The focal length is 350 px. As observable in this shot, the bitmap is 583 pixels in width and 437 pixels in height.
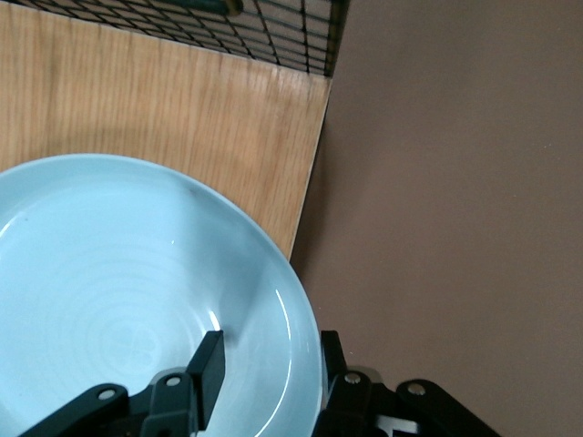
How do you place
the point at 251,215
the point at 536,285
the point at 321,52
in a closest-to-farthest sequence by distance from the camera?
the point at 321,52
the point at 251,215
the point at 536,285

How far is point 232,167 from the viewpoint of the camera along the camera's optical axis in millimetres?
145

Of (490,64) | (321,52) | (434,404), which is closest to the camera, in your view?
(434,404)

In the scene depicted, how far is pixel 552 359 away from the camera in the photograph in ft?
1.075

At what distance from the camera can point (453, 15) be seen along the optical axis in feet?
0.901

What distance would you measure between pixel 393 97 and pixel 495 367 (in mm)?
269

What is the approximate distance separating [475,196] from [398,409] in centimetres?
24.5

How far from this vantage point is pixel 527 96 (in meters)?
0.283

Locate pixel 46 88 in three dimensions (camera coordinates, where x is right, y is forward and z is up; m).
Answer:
(-0.099, 0.140, 0.053)

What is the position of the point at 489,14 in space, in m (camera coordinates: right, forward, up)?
(0.153, 0.273, 0.161)

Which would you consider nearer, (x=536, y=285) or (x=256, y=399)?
(x=256, y=399)

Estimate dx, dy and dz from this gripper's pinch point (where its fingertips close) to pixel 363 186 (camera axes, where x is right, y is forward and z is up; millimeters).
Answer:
(72, 143, 89)

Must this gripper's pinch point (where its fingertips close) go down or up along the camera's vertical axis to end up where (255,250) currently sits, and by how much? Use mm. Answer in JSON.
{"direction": "up", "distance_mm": 47}

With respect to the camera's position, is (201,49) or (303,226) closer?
(201,49)

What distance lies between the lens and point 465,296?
1.053 ft

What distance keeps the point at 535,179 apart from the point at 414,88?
12.9cm

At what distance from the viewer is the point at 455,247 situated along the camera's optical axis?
0.312 metres

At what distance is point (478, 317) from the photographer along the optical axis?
324 mm

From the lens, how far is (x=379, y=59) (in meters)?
0.285

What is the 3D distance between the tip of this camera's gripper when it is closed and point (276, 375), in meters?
0.012

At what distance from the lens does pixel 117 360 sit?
159 mm

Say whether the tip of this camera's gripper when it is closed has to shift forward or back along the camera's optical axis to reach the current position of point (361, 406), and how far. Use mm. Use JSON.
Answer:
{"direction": "back", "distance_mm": 65}

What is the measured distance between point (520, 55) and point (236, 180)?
26.8 centimetres

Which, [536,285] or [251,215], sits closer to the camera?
[251,215]

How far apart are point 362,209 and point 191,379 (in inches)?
8.80

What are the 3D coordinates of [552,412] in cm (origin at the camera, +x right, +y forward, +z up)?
(25.0, 33.9, -18.7)

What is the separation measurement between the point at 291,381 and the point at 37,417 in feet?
0.384
